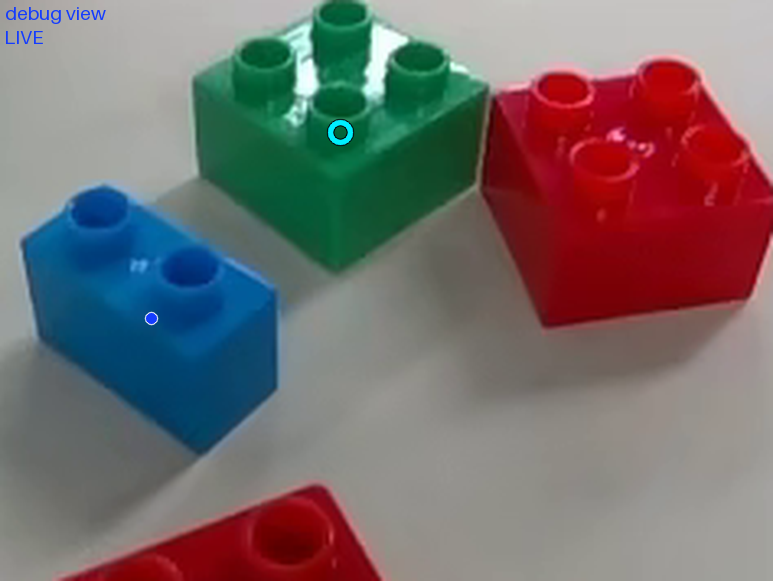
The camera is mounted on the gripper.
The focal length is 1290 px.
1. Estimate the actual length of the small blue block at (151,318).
About 0.038 metres.
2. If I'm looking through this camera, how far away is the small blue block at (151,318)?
About 0.164 metres.
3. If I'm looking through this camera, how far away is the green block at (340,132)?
About 0.186 metres.
